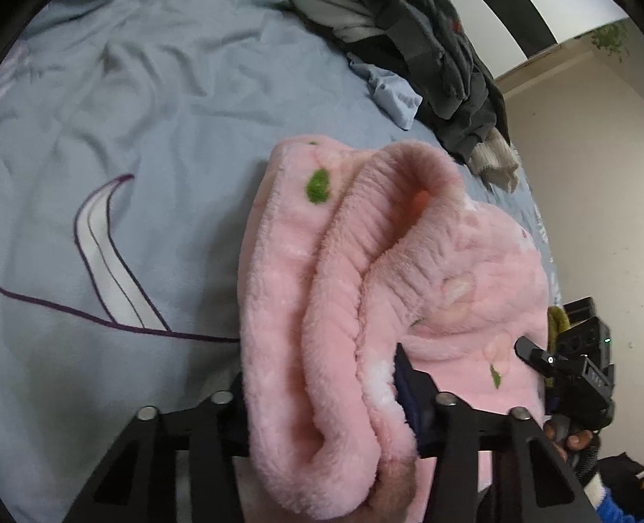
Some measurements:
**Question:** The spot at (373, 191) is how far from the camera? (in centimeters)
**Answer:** 10.6

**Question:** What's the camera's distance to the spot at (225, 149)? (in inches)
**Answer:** 6.5

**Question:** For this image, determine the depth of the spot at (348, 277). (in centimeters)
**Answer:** 9.5

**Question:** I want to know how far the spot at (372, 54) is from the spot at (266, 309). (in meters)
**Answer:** 0.359

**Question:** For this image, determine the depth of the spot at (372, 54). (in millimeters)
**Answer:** 272

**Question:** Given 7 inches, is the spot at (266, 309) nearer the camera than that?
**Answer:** Yes.

